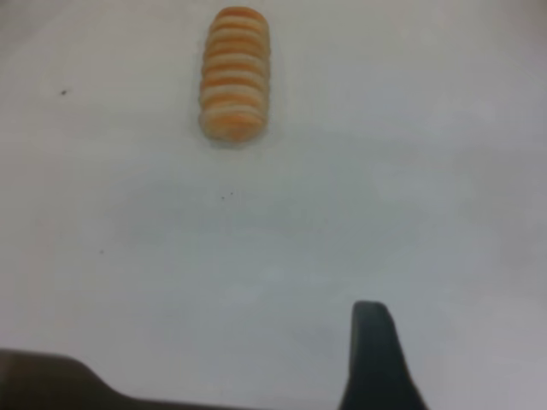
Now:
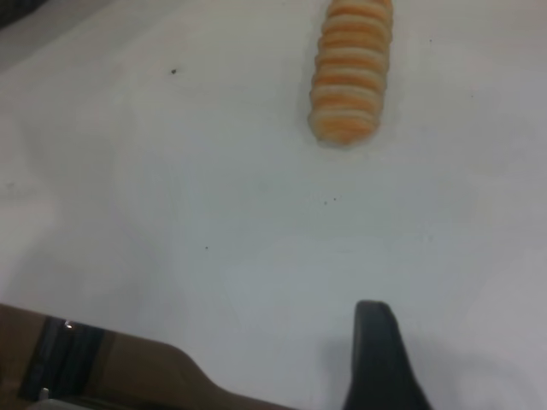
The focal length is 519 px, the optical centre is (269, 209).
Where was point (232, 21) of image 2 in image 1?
[121, 46]
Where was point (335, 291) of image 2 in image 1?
[240, 280]
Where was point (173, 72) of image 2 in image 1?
[63, 93]
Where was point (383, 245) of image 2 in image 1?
[283, 231]
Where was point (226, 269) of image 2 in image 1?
[125, 271]
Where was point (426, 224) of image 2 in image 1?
[321, 208]
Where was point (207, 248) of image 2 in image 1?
[103, 252]
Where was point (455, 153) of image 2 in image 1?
[340, 145]
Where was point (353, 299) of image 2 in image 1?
[258, 285]
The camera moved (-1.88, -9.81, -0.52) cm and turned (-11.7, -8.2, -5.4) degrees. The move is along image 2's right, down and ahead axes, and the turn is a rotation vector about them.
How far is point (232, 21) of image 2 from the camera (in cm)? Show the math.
Match in image 1: (121, 46)
Lens distortion: small
Without the rotation = (121, 46) rotated by (11.7, 8.2, 5.4) degrees = (211, -84)
Parallax in y = -84 - 21 = -105 px
Pixels from centre = -84 - 209 = -293 px
Depth = (focal length * move down - pixels from centre * move ahead) / parallax = (519 * (-9.81) - (-293) * (-0.52)) / (-105) = (-5091.39 - 152.36) / (-105) = -5243.75 / (-105) = 49.9 cm
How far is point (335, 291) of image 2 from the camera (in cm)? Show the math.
Match in image 1: (240, 280)
Lens distortion: small
Without the rotation = (240, 280) rotated by (11.7, 8.2, 5.4) degrees = (313, 174)
Parallax in y = 174 - 291 = -117 px
Pixels from centre = 174 - 209 = -35 px
Depth = (focal length * move down - pixels from centre * move ahead) / parallax = (519 * (-9.81) - (-35) * (-0.52)) / (-117) = (-5091.39 - 18.2) / (-117) = -5109.59 / (-117) = 43.7 cm
